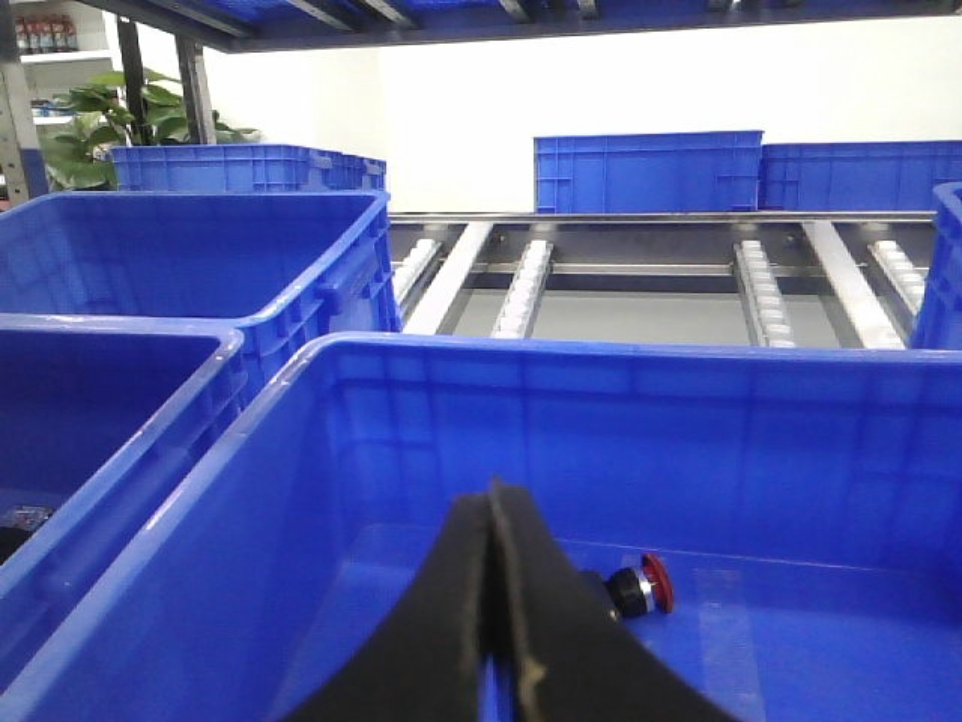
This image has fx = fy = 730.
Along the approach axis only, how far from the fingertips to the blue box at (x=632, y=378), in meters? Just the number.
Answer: 0.306
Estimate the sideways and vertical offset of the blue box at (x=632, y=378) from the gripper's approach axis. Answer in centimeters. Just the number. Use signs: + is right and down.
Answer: (9.1, 10.3)
